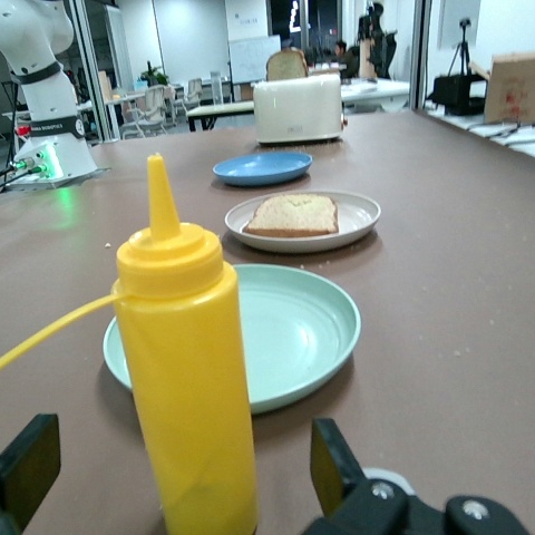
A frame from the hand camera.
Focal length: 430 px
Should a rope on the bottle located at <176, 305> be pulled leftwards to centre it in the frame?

No

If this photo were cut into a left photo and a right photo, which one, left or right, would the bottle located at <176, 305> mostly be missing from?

Right

